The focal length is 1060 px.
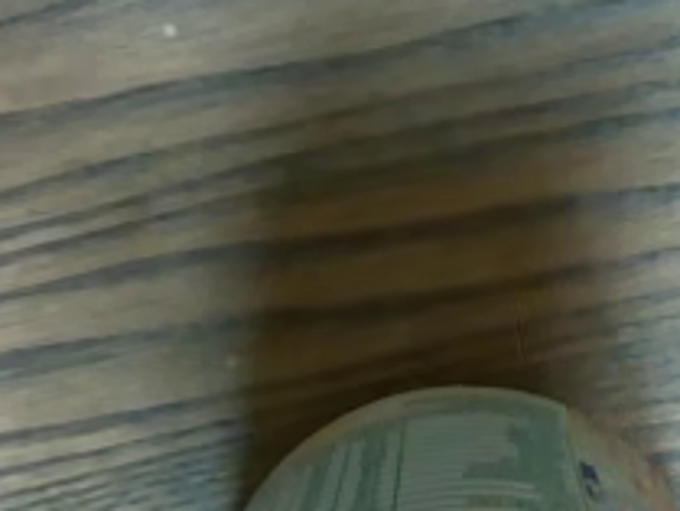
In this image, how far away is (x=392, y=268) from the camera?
0.14m

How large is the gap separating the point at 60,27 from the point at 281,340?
48 millimetres

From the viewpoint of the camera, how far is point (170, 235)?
144 millimetres

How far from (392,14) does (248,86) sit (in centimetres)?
2.0

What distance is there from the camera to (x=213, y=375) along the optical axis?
5.81 inches

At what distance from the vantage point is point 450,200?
0.457ft

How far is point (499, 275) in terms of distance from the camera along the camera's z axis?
141 millimetres

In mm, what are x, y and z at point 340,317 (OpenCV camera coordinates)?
(0, 8, 144)

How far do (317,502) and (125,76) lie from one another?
60 mm

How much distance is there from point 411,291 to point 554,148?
0.03 meters

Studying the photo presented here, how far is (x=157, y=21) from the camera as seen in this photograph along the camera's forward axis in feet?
0.45

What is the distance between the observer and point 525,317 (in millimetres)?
142

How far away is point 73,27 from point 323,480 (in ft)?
0.21

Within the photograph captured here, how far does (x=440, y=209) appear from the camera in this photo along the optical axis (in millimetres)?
140

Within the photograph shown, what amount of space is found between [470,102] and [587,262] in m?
0.03

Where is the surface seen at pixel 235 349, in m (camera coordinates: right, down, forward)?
(-0.014, 0.013, 0.146)

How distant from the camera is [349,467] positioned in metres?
0.12

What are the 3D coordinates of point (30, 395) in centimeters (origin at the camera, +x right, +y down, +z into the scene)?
(-4.1, 1.9, 15.1)
